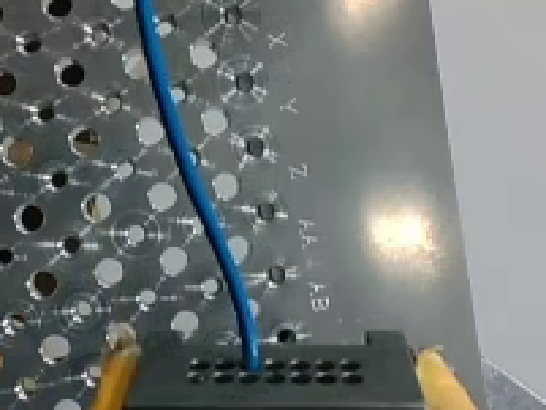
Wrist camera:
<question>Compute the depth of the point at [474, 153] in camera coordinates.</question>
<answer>I'd say 11.0 inches.</answer>
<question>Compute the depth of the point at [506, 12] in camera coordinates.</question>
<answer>I'd say 11.1 inches.</answer>
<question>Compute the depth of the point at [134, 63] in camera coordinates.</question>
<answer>I'd say 9.7 inches.</answer>
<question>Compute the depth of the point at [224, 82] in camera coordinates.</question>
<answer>I'd say 9.9 inches.</answer>
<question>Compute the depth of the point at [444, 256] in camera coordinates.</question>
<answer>I'd say 10.3 inches.</answer>
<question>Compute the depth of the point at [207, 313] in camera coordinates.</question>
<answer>I'd say 9.8 inches.</answer>
